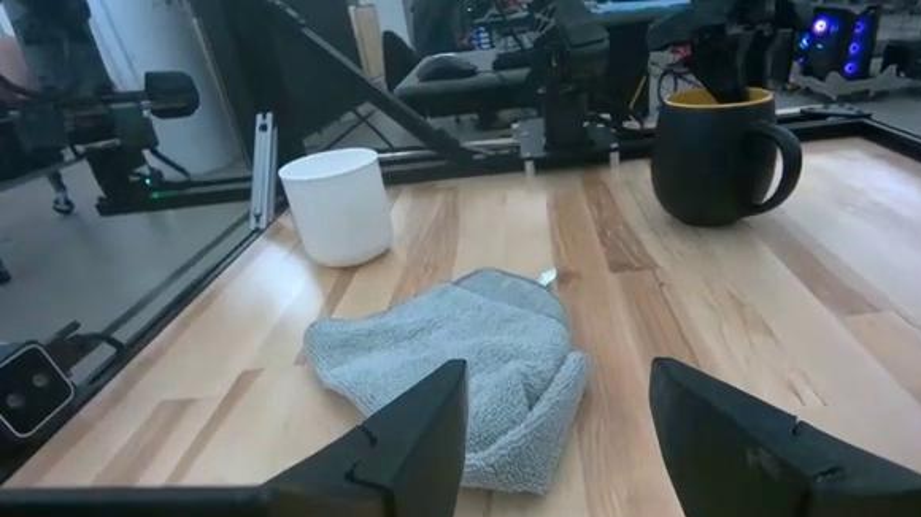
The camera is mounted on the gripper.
The left/right gap between the gripper fingers and the grey cloth located at (485, 319) measures 3 centimetres to the left.
To line the gripper up with the dark mug located at (718, 141), it needs to move 16 centimetres to the right.
In gripper coordinates, the vertical delta from the gripper's pointing axis to the dark mug located at (718, 141) is 2 centimetres up.
The approach depth from the fingertips to the dark mug located at (718, 141) is about 34 centimetres.
